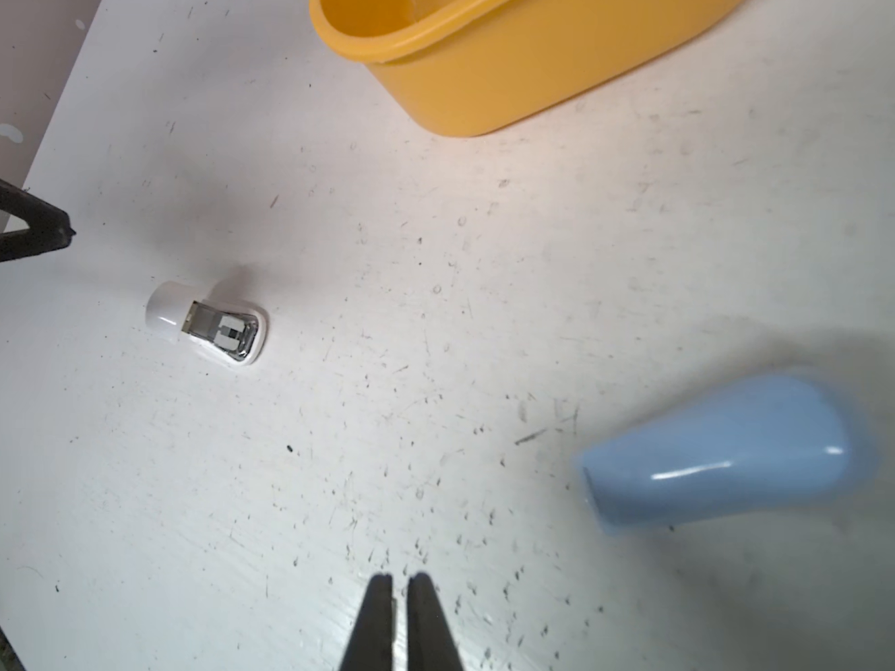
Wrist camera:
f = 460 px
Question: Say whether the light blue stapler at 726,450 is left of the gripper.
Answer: no

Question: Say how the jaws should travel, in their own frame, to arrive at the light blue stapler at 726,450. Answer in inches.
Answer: right 2.8, then up 0.9, then forward 0.5

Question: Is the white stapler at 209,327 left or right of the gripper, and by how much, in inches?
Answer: left 3.9

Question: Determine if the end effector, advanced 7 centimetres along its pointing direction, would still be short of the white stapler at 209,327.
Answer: yes

